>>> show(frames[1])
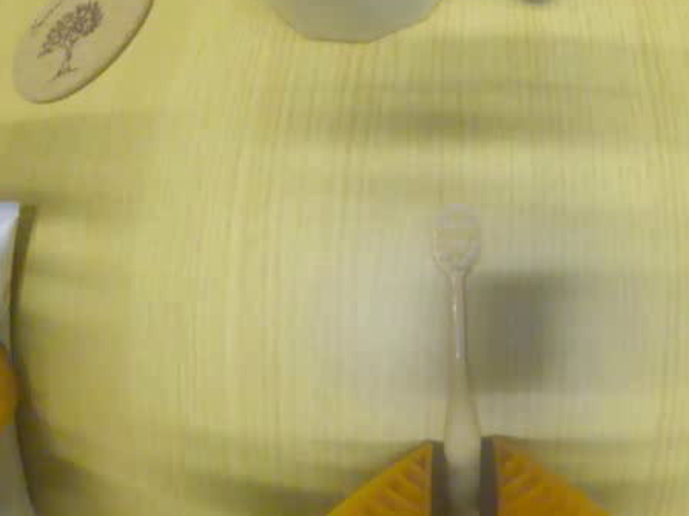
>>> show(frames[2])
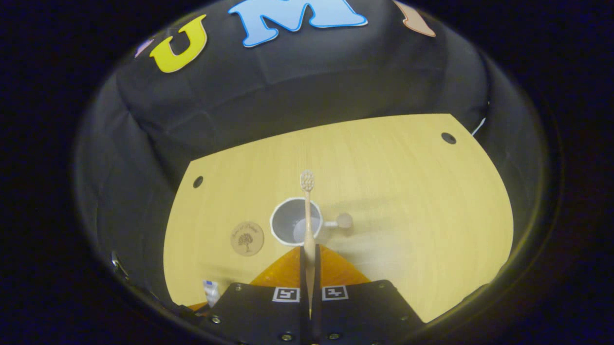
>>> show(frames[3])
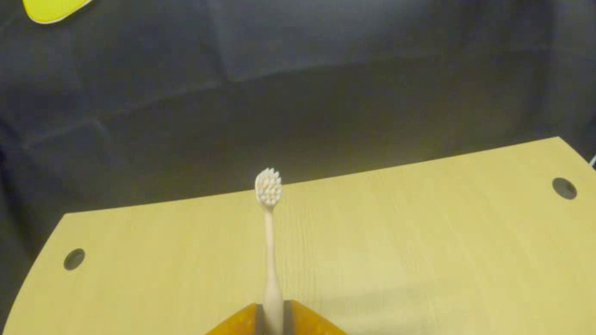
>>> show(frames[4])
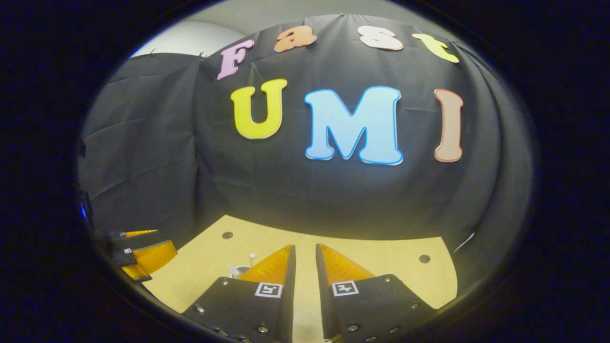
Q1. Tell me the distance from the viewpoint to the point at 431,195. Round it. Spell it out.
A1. forty-four centimetres

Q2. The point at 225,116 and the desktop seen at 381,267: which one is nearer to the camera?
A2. the desktop seen at 381,267

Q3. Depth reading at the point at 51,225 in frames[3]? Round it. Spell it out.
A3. fifty-seven centimetres

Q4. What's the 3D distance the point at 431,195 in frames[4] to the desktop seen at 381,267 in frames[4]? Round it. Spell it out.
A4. thirty-five centimetres

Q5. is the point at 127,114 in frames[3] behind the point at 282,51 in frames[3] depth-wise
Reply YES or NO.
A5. YES

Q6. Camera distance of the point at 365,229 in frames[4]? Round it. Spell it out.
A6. fifty-eight centimetres

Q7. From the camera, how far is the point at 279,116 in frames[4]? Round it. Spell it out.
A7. fifty-seven centimetres

